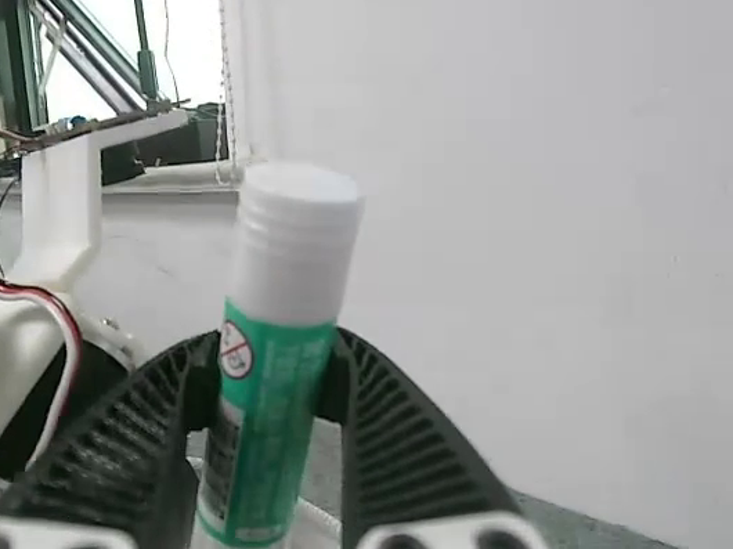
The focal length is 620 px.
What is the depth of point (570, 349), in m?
0.45
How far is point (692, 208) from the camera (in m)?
0.38
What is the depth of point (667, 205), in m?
0.39
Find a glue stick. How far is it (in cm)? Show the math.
Position in the image: (260, 425)
Edges: (219, 352), (323, 366)
Apparent span = √((323 - 219)² + (366 - 352)²) = 105 px
Real span ≈ 2.0 cm
Distance from the camera = focal length × real span / apparent span = 620 × 2.0 / 105 = 11.8 cm
